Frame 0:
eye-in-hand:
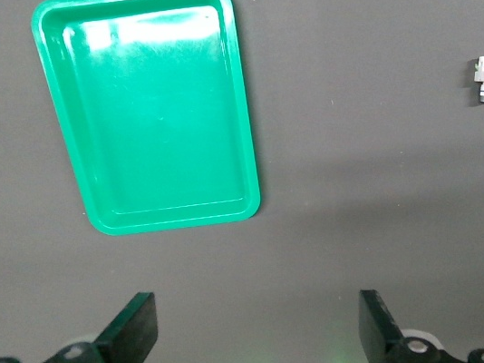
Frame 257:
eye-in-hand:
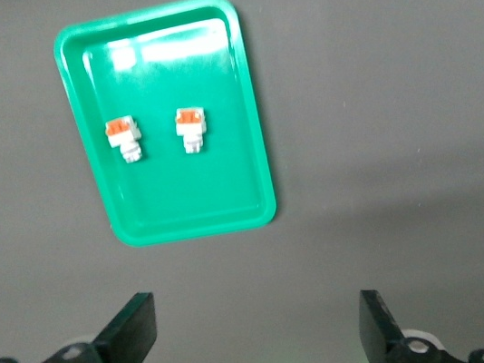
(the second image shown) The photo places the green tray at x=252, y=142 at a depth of 50.8 cm.
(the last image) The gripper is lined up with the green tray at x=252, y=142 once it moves 3.2 cm to the left and 8.9 cm up.
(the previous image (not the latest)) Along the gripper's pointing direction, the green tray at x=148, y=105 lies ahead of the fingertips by 35.7 cm.
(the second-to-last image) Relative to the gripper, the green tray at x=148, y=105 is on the left.
